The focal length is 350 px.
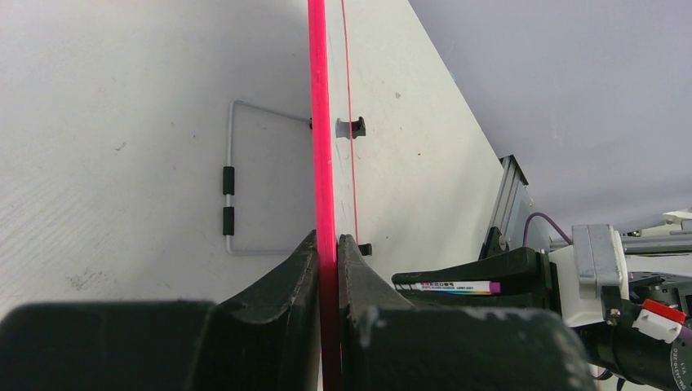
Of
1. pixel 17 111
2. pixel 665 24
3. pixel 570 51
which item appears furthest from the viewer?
pixel 570 51

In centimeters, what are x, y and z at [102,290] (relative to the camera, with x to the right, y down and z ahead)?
(-17.3, 6.5, 25.0)

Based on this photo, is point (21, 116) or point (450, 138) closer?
point (21, 116)

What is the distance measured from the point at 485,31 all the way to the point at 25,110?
656 mm

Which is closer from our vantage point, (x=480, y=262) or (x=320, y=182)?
(x=320, y=182)

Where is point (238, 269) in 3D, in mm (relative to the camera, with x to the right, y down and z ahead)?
(-96, 63, 322)

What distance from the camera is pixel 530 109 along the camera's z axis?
692 mm

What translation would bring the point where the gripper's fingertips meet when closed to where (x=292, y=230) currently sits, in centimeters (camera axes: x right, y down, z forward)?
(-4.9, 1.5, 22.0)

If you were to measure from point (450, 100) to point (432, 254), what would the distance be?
299mm

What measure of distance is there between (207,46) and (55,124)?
0.148 m

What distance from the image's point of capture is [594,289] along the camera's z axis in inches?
8.86

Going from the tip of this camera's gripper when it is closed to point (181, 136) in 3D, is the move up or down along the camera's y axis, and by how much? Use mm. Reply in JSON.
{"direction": "up", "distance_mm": 72}

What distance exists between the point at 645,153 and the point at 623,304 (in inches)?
23.94

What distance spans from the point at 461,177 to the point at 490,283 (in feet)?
1.226

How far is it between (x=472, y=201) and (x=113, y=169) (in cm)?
56.4

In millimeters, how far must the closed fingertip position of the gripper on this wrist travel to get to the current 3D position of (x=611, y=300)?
189

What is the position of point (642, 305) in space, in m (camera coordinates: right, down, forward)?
(0.186, 0.066, 0.217)

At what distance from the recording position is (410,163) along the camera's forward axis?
0.533 m

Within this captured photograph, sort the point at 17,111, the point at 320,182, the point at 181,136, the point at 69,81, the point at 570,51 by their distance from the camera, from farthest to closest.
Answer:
the point at 570,51 → the point at 181,136 → the point at 69,81 → the point at 17,111 → the point at 320,182

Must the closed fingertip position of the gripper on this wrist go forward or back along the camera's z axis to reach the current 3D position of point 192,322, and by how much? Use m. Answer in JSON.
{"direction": "back", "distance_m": 0.117}

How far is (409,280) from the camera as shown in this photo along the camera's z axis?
319 mm

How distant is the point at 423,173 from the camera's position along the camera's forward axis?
55.2 cm

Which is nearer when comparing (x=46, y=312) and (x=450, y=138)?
(x=46, y=312)

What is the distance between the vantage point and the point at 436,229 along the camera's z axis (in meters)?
0.554

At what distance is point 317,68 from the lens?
0.376ft

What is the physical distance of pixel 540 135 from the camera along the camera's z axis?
0.723m

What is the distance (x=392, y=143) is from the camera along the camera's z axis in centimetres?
51.1
